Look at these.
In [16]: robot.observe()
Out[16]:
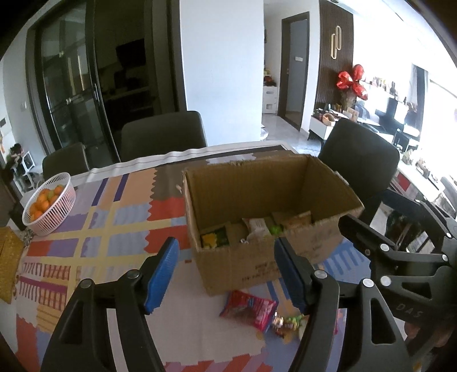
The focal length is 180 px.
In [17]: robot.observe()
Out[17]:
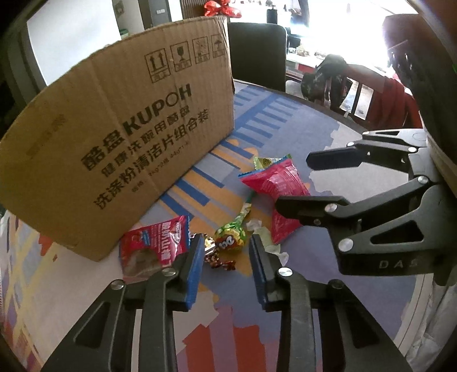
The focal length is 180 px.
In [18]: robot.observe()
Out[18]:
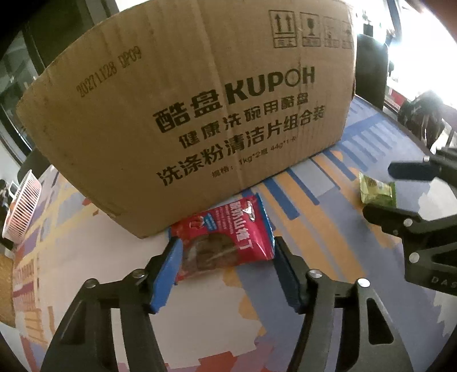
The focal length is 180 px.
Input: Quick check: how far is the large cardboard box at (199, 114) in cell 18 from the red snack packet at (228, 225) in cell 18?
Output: ~7.5 cm.
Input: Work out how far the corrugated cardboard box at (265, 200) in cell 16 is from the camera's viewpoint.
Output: ~33.5 cm.
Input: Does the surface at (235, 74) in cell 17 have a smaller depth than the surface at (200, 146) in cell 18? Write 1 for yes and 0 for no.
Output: 0
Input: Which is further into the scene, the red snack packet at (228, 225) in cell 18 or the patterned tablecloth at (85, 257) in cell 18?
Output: The patterned tablecloth.
